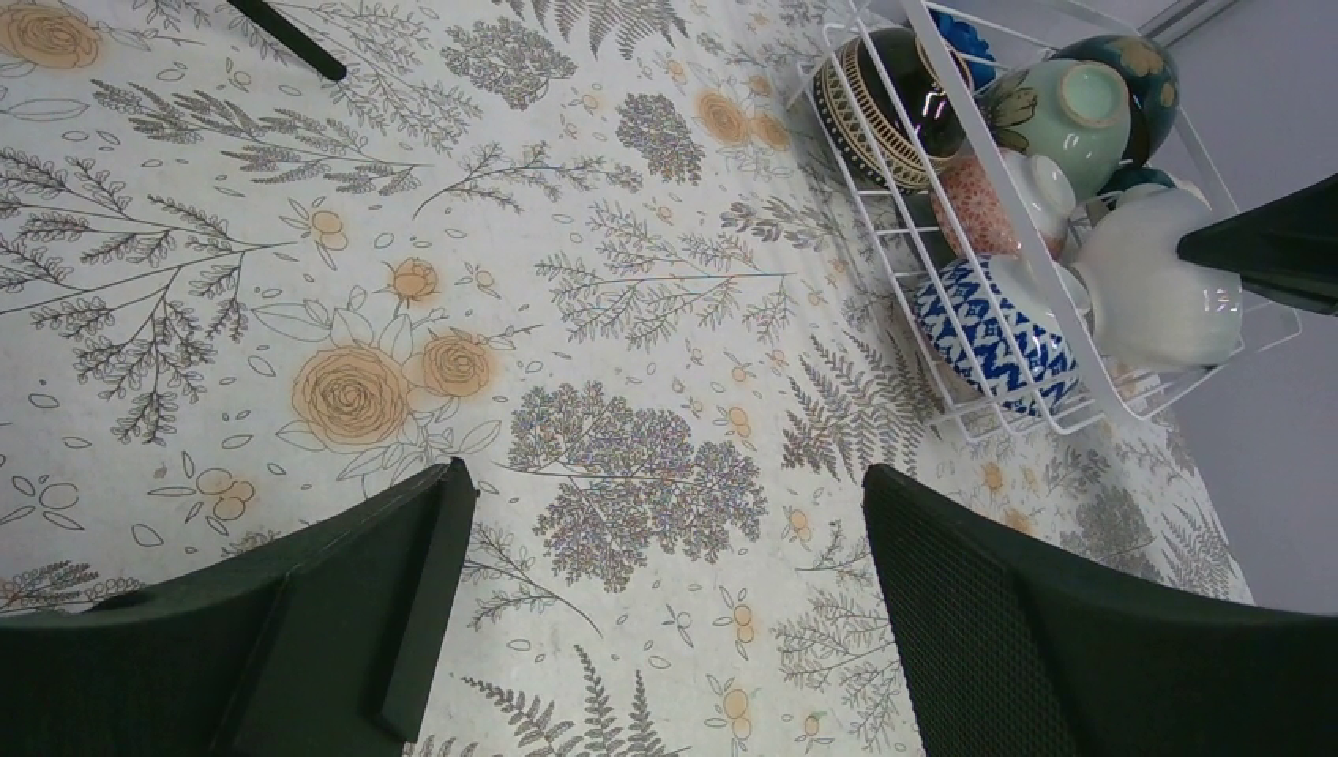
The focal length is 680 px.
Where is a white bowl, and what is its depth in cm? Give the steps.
Position in the image: (1168, 311)
Edge pixels: (1134, 200), (1184, 366)
Size in pixels = √((1184 - 1134)² + (366 - 200)²) = 173 px
Real size ≈ 11.0 cm
Depth = focal length × real size / size in pixels = 680 × 11.0 / 173 = 43.2 cm
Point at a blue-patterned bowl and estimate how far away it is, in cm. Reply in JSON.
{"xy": [1034, 330], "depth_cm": 37.9}
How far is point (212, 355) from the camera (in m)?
0.226
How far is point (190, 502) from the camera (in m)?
0.208
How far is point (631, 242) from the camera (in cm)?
34.7
